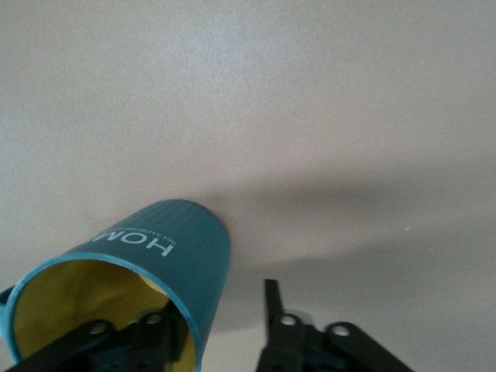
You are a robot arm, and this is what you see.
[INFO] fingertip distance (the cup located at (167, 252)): 5.0 cm
